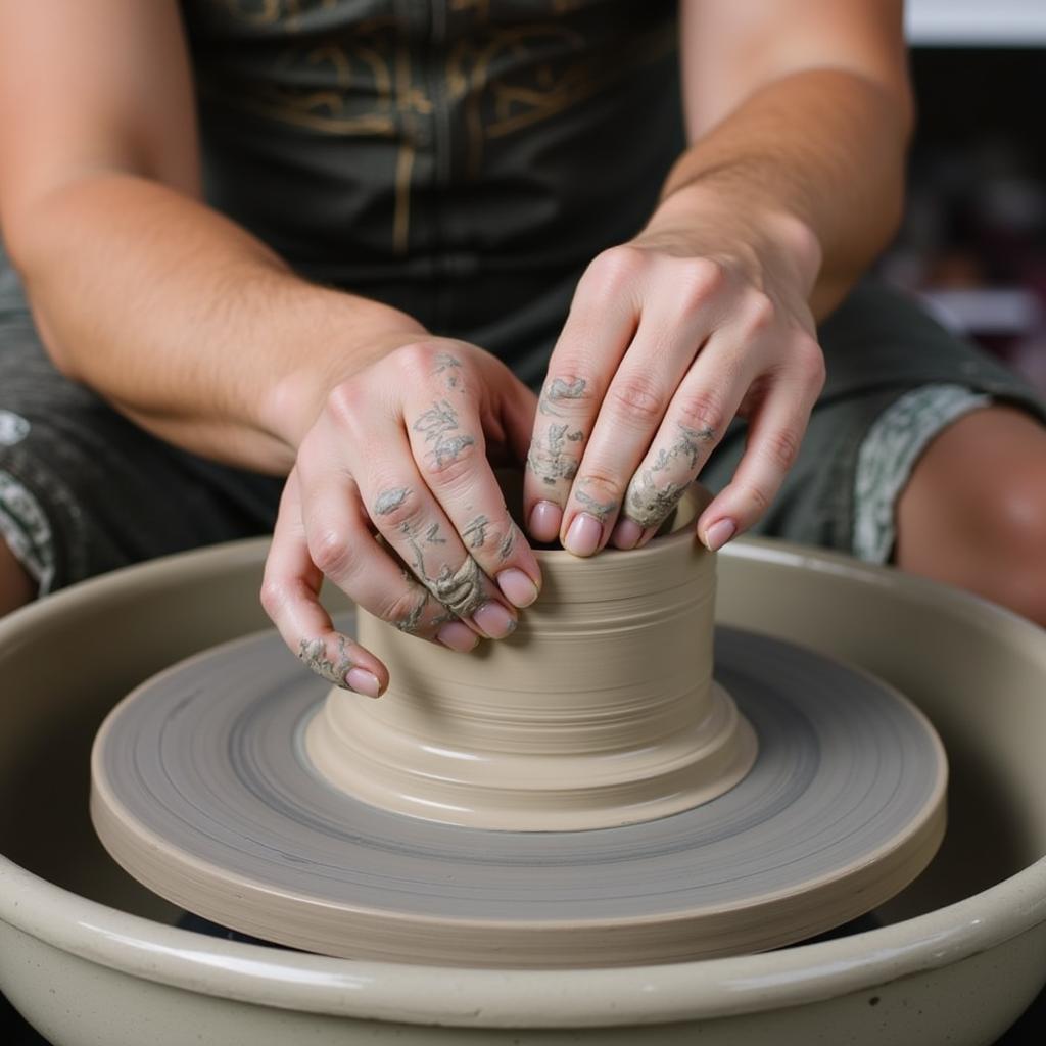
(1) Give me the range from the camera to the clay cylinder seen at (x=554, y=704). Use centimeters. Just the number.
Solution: 70.3
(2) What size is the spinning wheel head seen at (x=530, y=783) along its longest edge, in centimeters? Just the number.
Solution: 29.1
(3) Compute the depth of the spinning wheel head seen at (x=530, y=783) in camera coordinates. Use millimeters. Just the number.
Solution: 706
